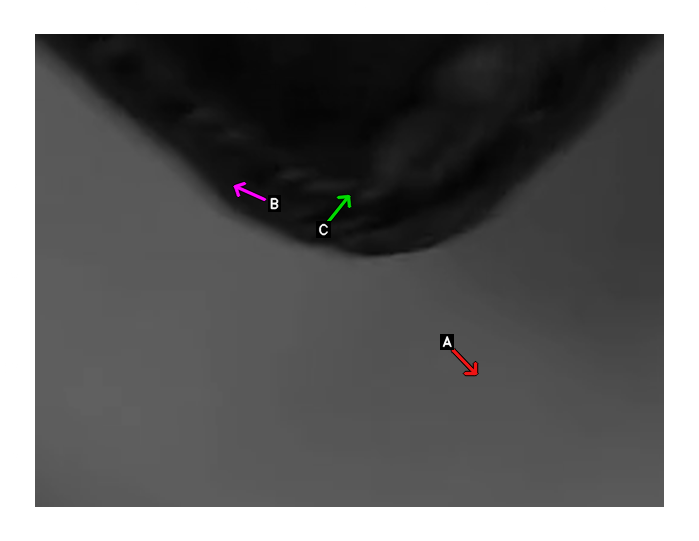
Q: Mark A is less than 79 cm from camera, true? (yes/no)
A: yes
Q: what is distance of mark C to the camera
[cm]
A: 27.4
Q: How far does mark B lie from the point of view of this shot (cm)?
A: 27.6
